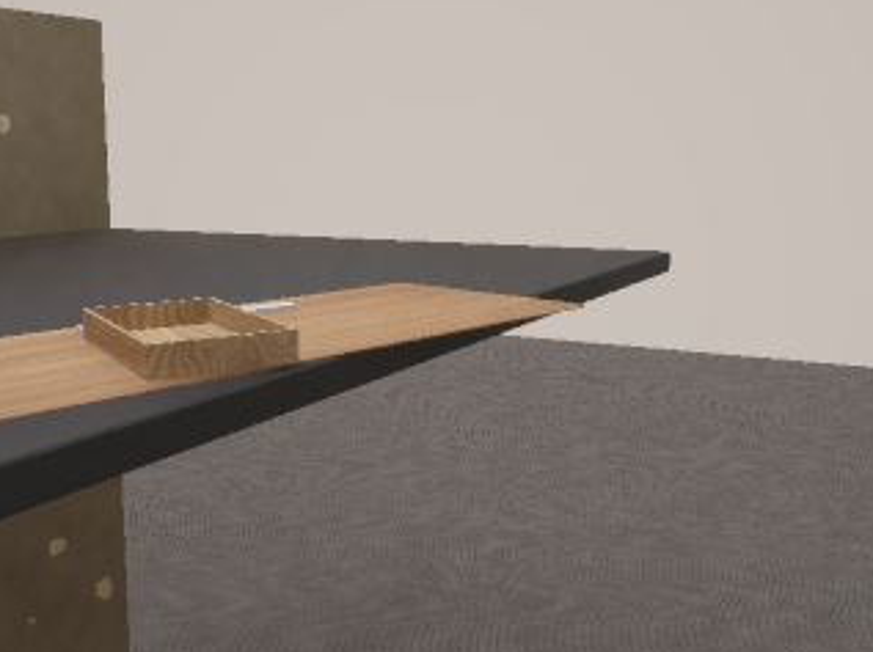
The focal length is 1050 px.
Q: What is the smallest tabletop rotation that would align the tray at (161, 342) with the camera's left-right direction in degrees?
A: 59
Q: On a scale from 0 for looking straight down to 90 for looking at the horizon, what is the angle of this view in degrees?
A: 80
